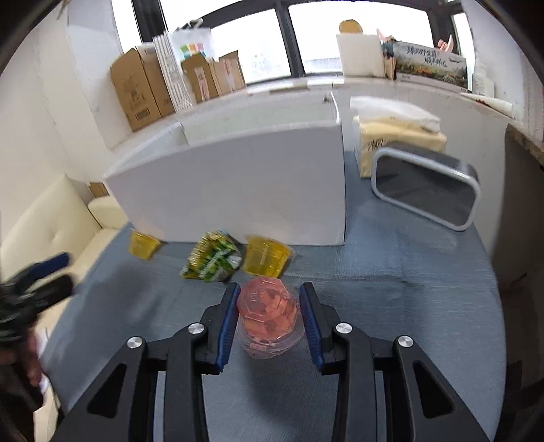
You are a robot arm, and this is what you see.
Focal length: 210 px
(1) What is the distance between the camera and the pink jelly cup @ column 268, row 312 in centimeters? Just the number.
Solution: 10.4
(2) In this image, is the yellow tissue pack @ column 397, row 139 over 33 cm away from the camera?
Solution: No
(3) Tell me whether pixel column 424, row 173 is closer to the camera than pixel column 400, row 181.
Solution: Yes
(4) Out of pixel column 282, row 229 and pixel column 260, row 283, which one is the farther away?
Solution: pixel column 282, row 229
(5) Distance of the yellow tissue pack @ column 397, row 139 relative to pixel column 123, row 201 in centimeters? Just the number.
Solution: 36.7
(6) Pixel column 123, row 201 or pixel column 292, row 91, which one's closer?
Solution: pixel column 123, row 201
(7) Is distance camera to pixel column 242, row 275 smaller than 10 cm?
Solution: No
